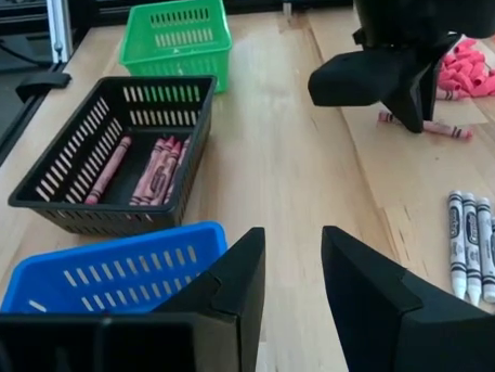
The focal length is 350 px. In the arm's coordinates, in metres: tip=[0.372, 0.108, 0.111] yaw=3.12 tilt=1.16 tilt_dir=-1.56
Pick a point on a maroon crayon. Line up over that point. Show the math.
Maroon crayon: pixel (116, 159)
Spot straight below the gripper: (297, 370)
Error right in the image ≈ -0.151 m
Error up in the image ≈ 0.169 m
Image right, in the arm's axes = (cos(yaw), sin(yaw)) = (cos(3.12), sin(3.12)) = (-1.000, 0.022)
Image up, in the arm's axes = (-sin(yaw), cos(yaw)) = (-0.022, -1.000)
Move = error right × image right + error up × image up = -0.151 × (-1.000, 0.022) + 0.169 × (-0.022, -1.000) = (0.147, -0.172) m
Goal = tip + move = (0.372, 0.108) + (0.147, -0.172) = (0.519, -0.064) m
Length of the move = √(0.147² + (-0.172)²) = 0.226 m
Lined up before the move (within 0.02 m)? 0.226 ≥ 0.02, so no
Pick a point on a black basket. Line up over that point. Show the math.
Black basket: pixel (150, 107)
Spot straight below the gripper: (297, 370)
Error right in the image ≈ -0.128 m
Error up in the image ≈ 0.222 m
Image right, in the arm's axes = (cos(yaw), sin(yaw)) = (cos(3.12), sin(3.12)) = (-1.000, 0.022)
Image up, in the arm's axes = (-sin(yaw), cos(yaw)) = (-0.022, -1.000)
Move = error right × image right + error up × image up = -0.128 × (-1.000, 0.022) + 0.222 × (-0.022, -1.000) = (0.123, -0.225) m
Goal = tip + move = (0.372, 0.108) + (0.123, -0.225) = (0.495, -0.117) m
Length of the move = √(0.123² + (-0.225)²) = 0.256 m
Lined up before the move (within 0.02 m)? 0.256 ≥ 0.02, so no
